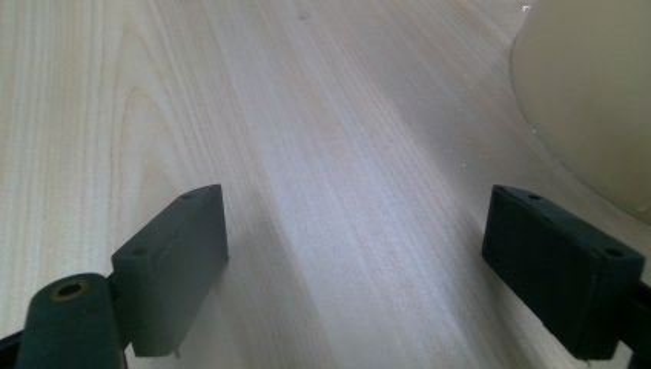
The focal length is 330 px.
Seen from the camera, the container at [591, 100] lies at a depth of 101 mm.
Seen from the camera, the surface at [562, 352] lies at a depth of 90 mm.
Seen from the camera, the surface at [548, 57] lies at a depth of 114 mm.
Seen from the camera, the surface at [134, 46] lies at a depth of 151 mm.
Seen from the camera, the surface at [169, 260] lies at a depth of 64 mm.
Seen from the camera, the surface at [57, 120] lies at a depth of 130 mm.
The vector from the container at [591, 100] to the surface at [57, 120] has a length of 189 mm.
